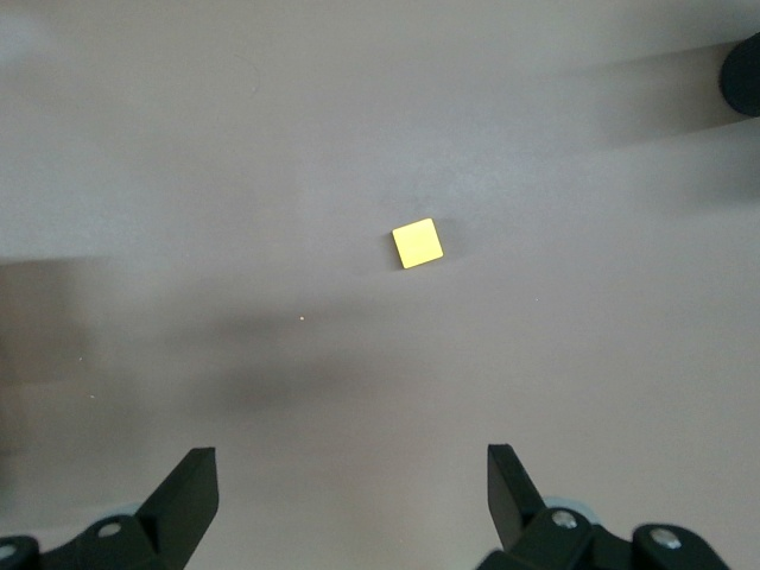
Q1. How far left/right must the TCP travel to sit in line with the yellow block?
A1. 5.7 cm to the right

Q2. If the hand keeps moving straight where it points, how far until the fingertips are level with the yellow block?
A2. 39.9 cm

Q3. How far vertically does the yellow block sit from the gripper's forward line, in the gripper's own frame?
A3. 6.5 cm up

